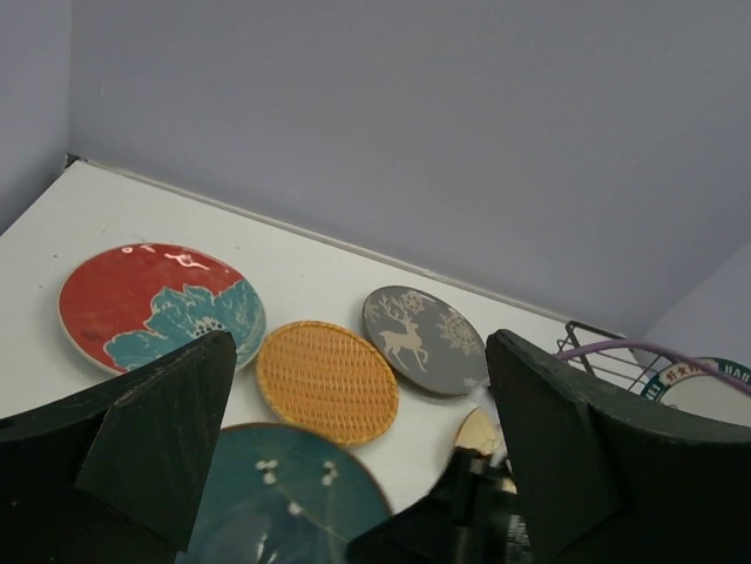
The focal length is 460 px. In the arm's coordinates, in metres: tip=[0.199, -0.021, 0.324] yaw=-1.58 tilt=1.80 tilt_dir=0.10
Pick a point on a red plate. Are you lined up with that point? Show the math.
Red plate: at (153, 306)
Going straight down, the gripper lands: below the image
Offset right in the image: about -0.135 m
Offset up in the image: about 0.292 m
Image right, in the arm's axes = (cos(yaw), sin(yaw)) = (cos(-1.58), sin(-1.58)) = (-0.009, -1.000)
Image up, in the arm's axes = (-sin(yaw), cos(yaw)) = (1.000, -0.009)
Move = offset right * image right + offset up * image up = -0.135 * (-0.009, -1.000) + 0.292 * (1.000, -0.009) = (0.293, 0.132) m
Target = tip + move = (0.199, -0.021) + (0.293, 0.132) = (0.492, 0.111) m
Length of the move = sqrt(0.293^2 + 0.132^2) = 0.321 m
Lined up (within 0.02 m)? 0.321 >= 0.02, so no
